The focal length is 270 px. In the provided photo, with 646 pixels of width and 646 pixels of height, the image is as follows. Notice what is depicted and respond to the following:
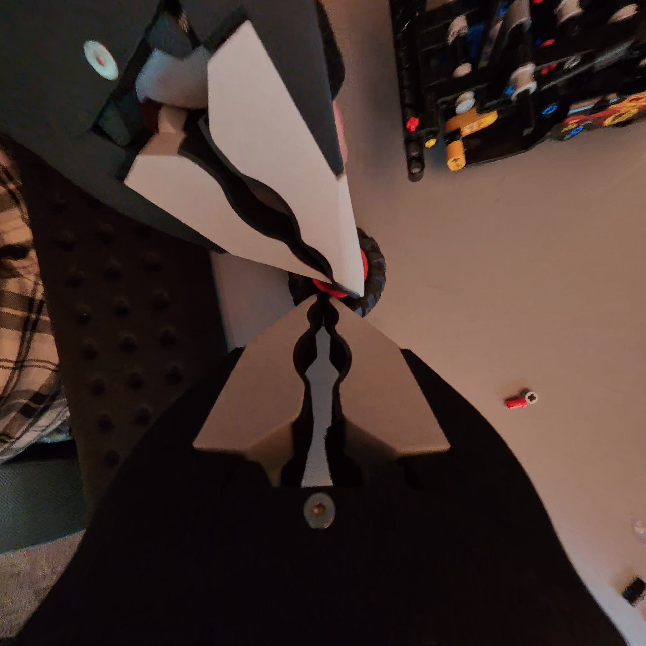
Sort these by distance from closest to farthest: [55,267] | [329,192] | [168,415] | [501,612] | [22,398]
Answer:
[501,612], [168,415], [329,192], [55,267], [22,398]

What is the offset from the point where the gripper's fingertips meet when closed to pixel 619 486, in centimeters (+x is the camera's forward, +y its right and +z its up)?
(1.4, 18.2, -11.5)

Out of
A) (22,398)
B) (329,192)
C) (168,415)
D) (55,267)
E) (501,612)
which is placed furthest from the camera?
(22,398)

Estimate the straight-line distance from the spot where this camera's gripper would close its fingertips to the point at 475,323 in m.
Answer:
0.097

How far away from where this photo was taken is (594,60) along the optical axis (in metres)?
0.105

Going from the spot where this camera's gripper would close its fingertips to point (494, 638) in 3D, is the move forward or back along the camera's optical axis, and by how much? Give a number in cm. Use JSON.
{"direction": "back", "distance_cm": 11.6}

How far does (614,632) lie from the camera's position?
4.0 cm

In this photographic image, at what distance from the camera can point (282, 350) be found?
0.094 meters

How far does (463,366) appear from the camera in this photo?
0.170 metres

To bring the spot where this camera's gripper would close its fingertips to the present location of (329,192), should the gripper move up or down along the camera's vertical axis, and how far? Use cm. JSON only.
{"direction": "up", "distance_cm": 2.9}

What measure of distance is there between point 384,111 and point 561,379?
19.7 cm

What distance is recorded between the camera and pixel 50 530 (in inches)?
10.73

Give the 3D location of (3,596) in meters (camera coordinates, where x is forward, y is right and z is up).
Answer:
(0.970, -1.143, -0.978)

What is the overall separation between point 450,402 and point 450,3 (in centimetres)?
17.0

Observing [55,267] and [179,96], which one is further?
[55,267]

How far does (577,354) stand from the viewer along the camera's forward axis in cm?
16.6

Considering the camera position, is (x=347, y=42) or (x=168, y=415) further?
(x=347, y=42)

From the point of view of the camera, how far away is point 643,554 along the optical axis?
166mm

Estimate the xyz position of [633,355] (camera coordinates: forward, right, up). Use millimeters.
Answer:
(164, 188, -20)

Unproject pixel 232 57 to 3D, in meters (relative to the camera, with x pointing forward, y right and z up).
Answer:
(0.065, -0.022, 0.063)

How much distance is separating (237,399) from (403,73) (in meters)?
0.155

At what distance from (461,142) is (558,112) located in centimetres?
4.2

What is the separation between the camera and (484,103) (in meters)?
0.119

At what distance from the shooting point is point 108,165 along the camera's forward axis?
86 mm

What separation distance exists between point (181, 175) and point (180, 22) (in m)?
0.036

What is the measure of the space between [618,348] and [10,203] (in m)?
0.390

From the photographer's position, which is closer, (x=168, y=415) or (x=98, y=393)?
(x=168, y=415)
